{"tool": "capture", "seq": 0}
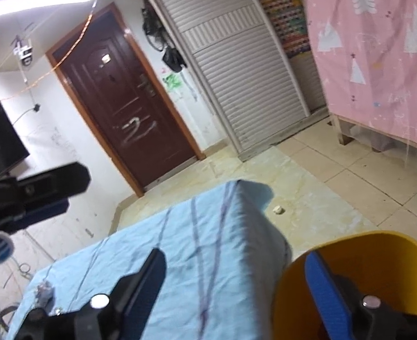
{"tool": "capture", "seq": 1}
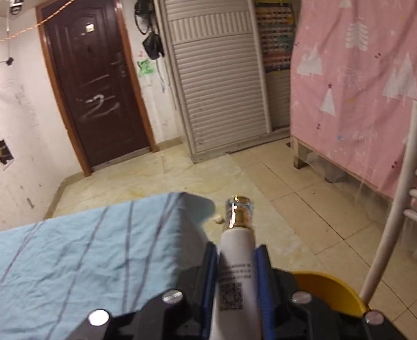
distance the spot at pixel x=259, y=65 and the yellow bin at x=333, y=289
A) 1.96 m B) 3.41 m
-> A)
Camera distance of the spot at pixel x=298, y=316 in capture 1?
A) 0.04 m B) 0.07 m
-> B)
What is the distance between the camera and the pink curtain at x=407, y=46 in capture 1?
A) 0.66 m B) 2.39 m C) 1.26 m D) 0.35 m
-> A)
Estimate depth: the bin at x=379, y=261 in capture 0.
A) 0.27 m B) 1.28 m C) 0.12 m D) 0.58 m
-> A)
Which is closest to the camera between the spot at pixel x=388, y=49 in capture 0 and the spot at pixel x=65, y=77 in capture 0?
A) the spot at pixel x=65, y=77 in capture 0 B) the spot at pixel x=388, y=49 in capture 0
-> B)
